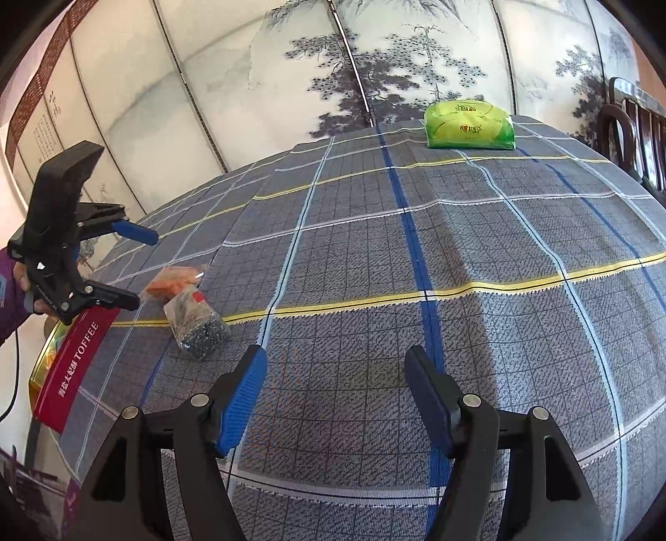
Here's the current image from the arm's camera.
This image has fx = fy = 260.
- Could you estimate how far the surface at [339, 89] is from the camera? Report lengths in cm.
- About 55.1 cm.
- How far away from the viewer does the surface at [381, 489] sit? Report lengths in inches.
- 3.3 in from the camera.
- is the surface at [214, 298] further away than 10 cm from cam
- yes
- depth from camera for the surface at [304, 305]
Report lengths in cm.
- Estimated at 17.7 cm.
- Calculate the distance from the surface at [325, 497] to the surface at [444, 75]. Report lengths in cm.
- approx 85.0 cm
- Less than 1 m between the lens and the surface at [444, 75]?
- yes
